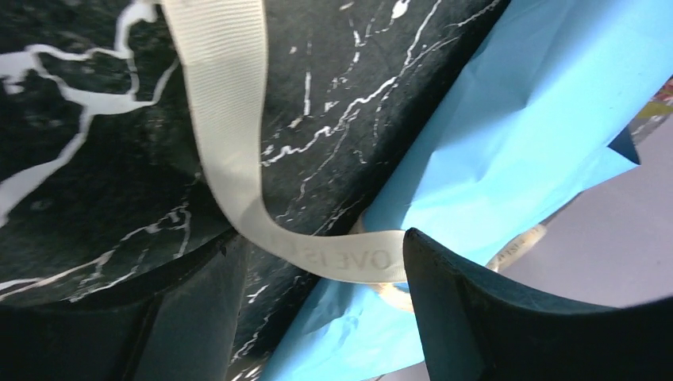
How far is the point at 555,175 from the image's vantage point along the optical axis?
179 millimetres

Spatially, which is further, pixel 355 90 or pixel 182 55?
pixel 355 90

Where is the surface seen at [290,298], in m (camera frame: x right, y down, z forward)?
(-0.027, 0.070, 0.230)

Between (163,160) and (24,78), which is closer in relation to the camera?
(24,78)

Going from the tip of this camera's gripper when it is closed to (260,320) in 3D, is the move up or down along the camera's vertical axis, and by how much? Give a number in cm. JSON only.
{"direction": "down", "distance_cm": 6.6}

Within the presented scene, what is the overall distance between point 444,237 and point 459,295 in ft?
0.350

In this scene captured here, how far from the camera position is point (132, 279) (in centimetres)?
8.8

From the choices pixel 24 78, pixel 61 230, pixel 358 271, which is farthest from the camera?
pixel 358 271

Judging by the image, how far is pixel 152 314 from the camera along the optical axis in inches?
2.70

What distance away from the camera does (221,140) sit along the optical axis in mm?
115

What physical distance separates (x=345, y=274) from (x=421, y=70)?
0.318 ft

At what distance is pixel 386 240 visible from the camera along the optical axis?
0.163m

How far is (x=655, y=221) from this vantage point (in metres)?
0.566

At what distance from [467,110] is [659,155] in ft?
2.209

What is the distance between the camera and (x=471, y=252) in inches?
8.17

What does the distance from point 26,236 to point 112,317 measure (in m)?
0.071

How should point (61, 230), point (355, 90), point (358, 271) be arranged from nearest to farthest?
point (61, 230) < point (355, 90) < point (358, 271)

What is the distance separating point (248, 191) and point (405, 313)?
14.1 centimetres

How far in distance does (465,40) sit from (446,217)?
8.4 cm

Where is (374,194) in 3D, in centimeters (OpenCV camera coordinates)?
(2.6, 0.1, 19.9)

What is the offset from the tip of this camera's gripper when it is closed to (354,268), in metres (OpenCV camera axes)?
(0.013, 0.017, 0.010)

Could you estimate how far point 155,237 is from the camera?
129 mm

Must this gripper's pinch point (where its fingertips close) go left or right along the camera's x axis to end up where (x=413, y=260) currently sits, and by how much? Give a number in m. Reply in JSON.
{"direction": "right", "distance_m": 0.034}

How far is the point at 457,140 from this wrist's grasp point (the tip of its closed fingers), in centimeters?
7.2

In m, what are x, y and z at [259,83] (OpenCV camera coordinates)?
(-0.023, -0.035, 0.109)

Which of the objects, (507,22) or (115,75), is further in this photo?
(507,22)

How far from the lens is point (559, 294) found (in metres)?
0.606
